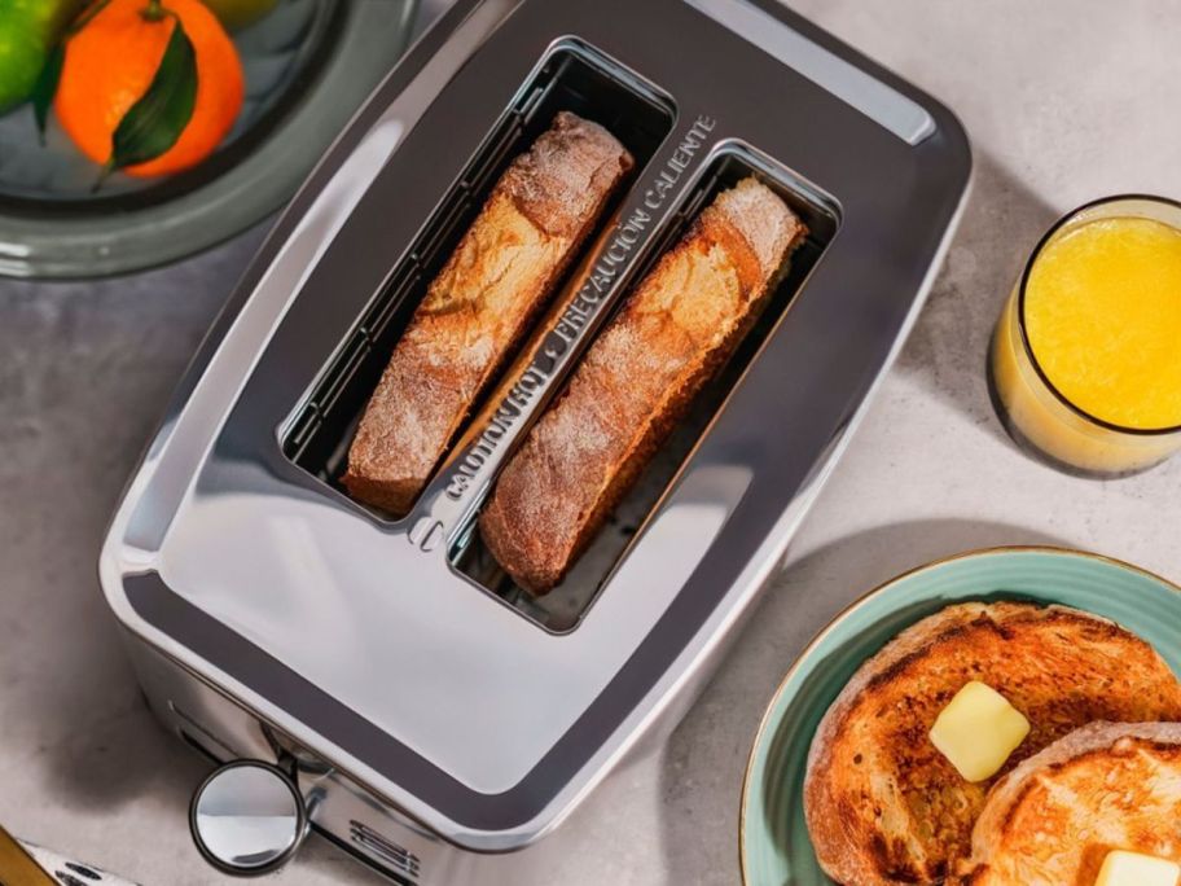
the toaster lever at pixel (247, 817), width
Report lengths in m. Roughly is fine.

0.03 meters.

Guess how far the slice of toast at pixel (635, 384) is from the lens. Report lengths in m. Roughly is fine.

0.62 meters.

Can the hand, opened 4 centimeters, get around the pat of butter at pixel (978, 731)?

Yes.

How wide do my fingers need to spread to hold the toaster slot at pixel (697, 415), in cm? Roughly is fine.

4 centimeters.

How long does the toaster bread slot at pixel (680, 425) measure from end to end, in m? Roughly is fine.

0.14 meters.

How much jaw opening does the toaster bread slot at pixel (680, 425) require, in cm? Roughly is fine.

4 centimeters.

